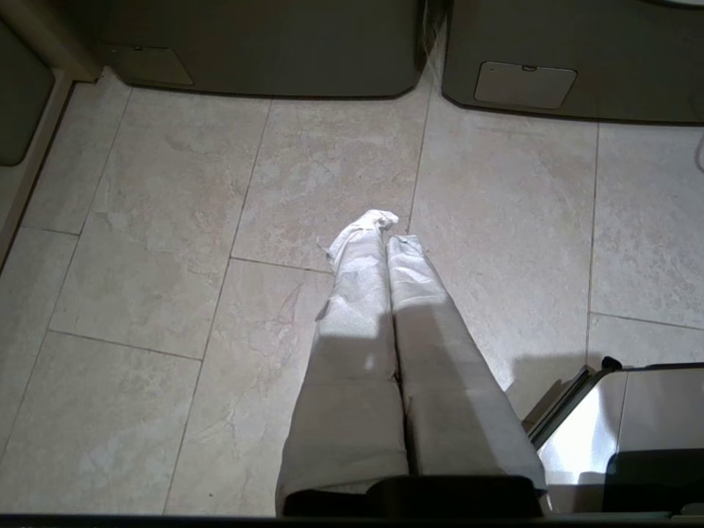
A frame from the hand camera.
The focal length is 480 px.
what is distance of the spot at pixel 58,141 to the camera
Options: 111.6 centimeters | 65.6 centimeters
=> 111.6 centimeters
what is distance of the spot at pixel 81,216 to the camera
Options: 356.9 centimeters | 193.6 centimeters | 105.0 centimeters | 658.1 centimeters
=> 105.0 centimeters
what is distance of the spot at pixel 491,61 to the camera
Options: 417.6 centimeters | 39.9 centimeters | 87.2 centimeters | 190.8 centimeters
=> 87.2 centimeters
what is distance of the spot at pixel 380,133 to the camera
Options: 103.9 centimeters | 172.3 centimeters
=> 103.9 centimeters
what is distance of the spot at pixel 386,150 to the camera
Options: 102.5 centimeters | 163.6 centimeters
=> 102.5 centimeters
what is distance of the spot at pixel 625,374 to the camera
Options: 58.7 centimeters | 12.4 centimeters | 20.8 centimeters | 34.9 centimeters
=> 58.7 centimeters
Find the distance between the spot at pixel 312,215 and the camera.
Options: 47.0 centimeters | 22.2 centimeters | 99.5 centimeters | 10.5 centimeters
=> 99.5 centimeters
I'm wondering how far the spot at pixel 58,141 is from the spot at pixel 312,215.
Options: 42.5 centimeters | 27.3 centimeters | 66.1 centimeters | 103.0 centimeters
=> 66.1 centimeters
